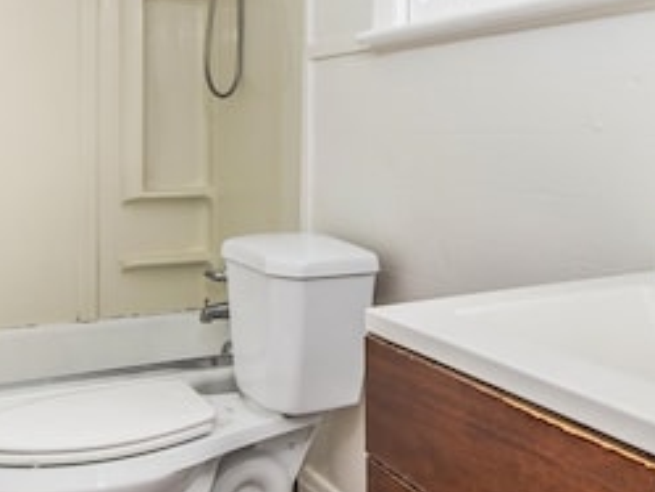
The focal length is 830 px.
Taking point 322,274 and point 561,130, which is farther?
point 322,274

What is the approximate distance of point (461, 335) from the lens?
81cm

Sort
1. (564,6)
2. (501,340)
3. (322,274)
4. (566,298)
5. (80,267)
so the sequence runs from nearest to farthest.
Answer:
(501,340)
(566,298)
(564,6)
(322,274)
(80,267)

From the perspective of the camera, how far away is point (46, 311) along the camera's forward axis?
2.82m

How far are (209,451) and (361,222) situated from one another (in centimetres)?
60

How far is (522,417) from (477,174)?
34.6 inches

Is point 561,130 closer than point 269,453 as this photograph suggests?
Yes

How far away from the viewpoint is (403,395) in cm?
87

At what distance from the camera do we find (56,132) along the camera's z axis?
2.78 meters

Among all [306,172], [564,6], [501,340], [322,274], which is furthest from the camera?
[306,172]

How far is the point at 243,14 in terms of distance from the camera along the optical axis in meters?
2.62

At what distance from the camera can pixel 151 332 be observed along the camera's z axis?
2.69m

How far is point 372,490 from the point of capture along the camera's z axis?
94cm

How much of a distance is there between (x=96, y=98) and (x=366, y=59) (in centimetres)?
129

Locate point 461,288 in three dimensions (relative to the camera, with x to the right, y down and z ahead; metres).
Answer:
(0.26, 0.08, 1.59)

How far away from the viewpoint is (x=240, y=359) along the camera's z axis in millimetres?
1878

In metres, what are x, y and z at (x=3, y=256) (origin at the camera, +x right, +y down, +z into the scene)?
(-1.03, 0.02, 2.76)

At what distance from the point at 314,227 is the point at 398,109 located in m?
0.50

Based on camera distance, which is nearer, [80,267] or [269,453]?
[269,453]

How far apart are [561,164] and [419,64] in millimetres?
470

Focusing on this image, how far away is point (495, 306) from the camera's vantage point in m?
0.94

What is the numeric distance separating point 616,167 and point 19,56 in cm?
212

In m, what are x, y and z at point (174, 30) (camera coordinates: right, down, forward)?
(-0.53, -0.76, 2.89)
